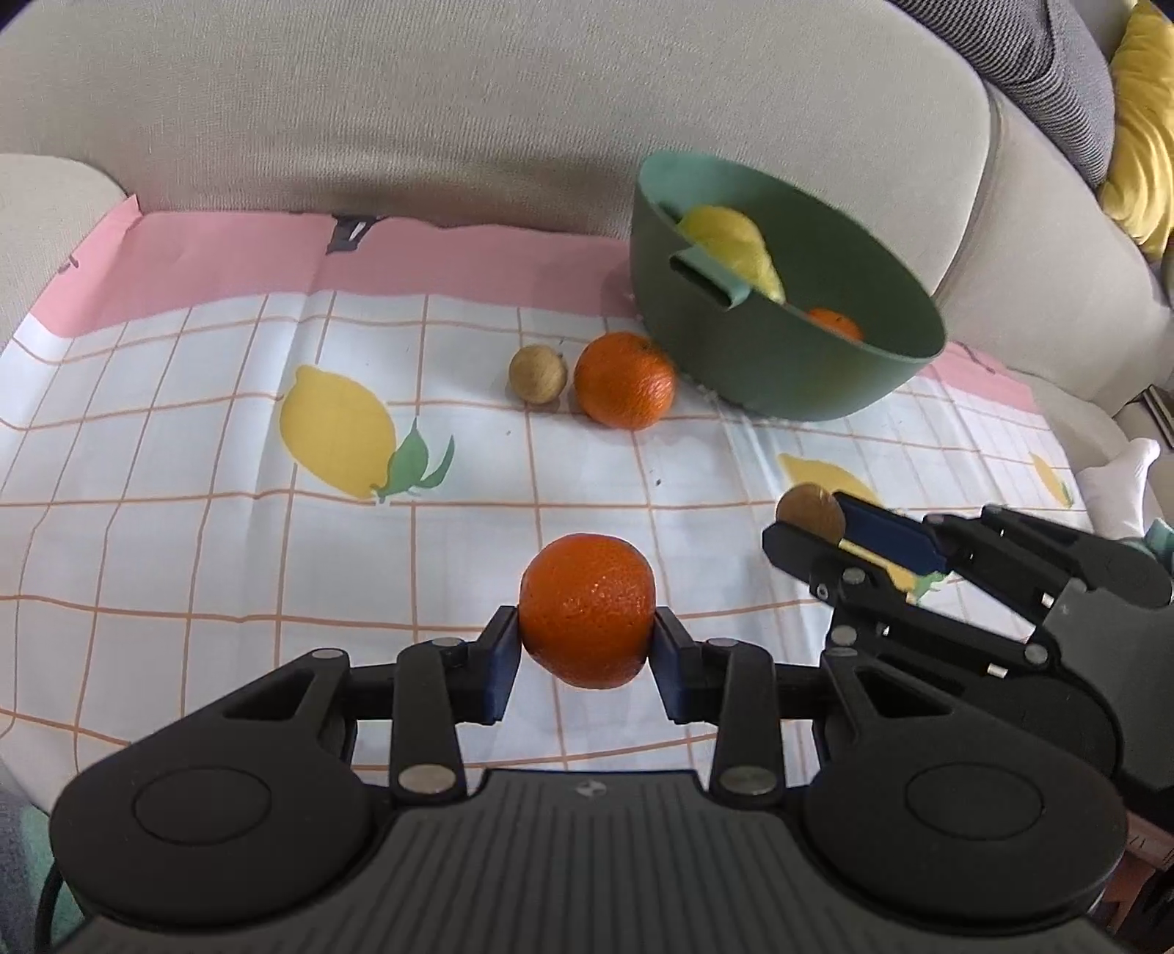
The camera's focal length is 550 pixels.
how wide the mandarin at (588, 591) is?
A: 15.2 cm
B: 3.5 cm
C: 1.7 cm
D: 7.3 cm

B

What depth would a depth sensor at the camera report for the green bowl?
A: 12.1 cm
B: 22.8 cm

B

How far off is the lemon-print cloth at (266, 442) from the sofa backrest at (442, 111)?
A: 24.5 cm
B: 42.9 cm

A

